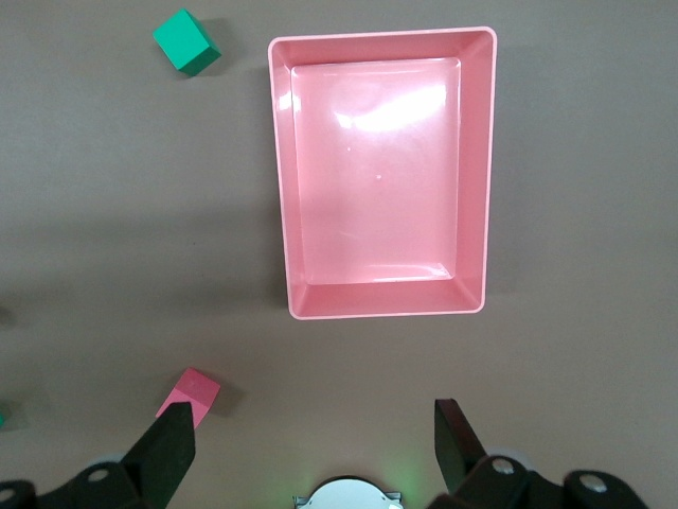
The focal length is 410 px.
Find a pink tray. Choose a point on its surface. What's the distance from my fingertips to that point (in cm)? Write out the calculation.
Where the fingertips would meet: at (314, 405), depth ≈ 16.4 cm
Pink tray: at (382, 116), depth ≈ 53.7 cm
Forward = object depth - fingertip depth = 53.7 - 16.4 = 37.3 cm
Right of the fingertips ≈ 6.5 cm
Down from the fingertips ≈ -24.3 cm
Total distance = √(forward² + right² + down²) = √(37.3² + 6.5² + (-24.3)²) = 45.0 cm
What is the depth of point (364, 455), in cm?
68.5
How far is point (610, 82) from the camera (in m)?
0.521
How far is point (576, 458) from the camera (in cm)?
68.1
